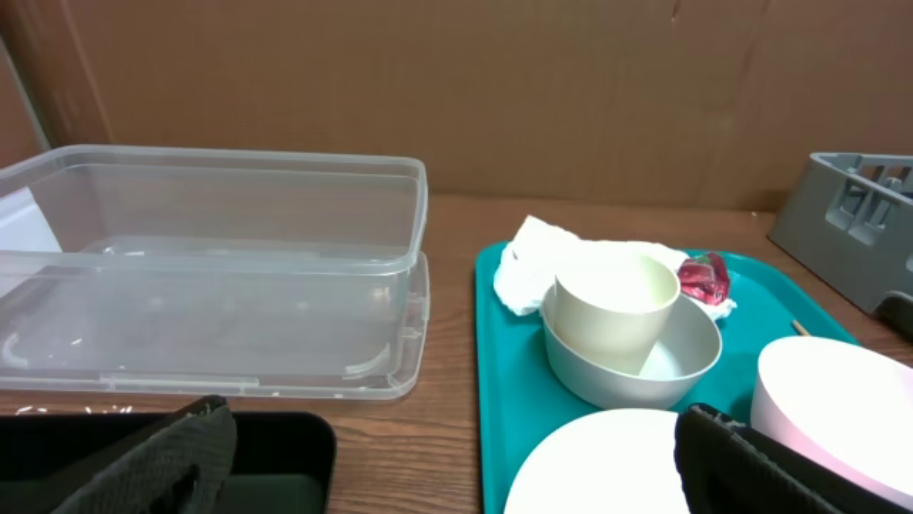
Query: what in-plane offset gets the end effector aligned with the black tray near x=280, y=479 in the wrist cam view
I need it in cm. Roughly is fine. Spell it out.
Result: Ten centimetres left, fifteen centimetres down.
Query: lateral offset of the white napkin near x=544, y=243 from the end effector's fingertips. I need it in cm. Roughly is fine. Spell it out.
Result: Eight centimetres right.
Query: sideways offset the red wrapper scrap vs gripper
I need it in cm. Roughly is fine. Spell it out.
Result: Twenty-one centimetres right.
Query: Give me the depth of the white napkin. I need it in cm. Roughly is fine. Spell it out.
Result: Forty-five centimetres.
